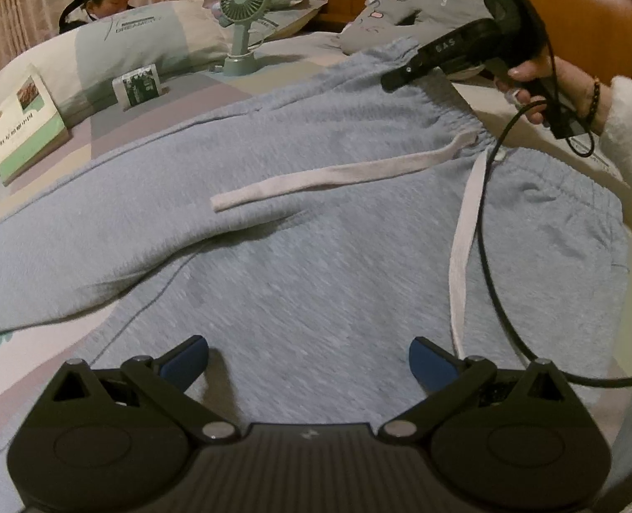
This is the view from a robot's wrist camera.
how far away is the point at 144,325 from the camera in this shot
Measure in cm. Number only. 16.2
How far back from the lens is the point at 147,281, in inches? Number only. 7.2
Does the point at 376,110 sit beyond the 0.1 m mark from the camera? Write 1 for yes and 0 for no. 1
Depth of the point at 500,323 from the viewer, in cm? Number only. 15.8
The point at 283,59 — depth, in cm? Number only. 54.6
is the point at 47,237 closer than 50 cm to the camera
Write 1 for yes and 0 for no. 1
